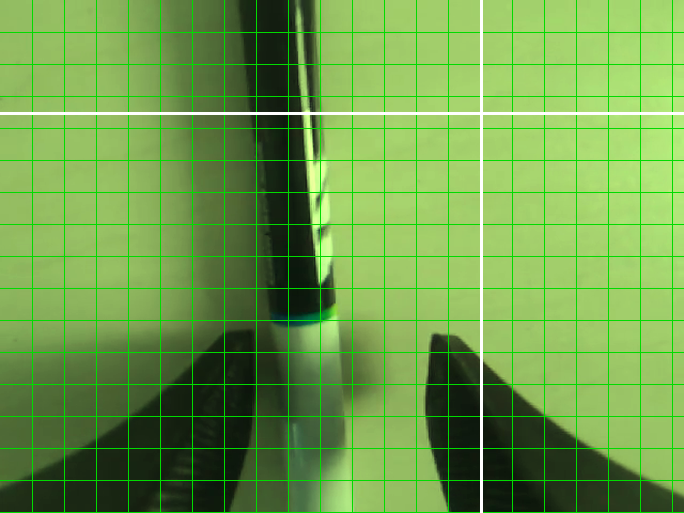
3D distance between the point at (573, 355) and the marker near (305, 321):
0.07 m.
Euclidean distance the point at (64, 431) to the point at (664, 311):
0.15 m.
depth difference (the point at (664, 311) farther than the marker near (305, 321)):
0.03 m.
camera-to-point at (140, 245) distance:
0.11 m.
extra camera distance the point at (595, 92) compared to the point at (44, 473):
0.06 m.
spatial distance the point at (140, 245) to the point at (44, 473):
0.05 m.
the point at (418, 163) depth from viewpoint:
0.12 m.
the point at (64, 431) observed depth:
0.12 m.
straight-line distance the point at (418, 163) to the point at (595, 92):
0.04 m.
